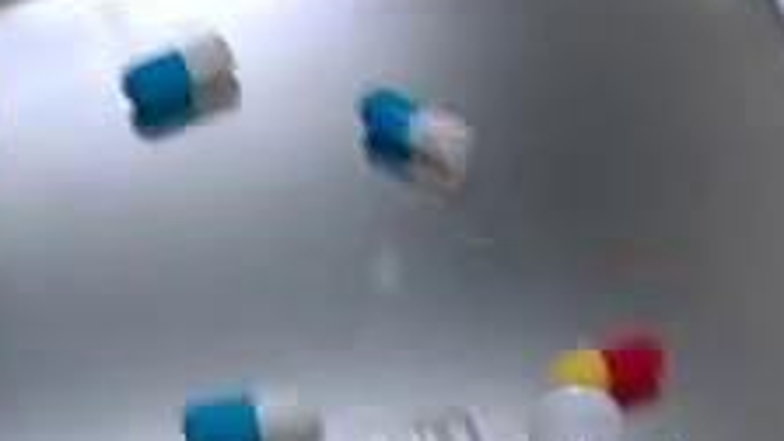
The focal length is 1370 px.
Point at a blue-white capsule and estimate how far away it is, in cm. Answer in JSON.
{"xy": [166, 89], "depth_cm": 23.9}
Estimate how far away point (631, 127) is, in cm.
23.9
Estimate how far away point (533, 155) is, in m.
0.236
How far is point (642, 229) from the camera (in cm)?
22.7
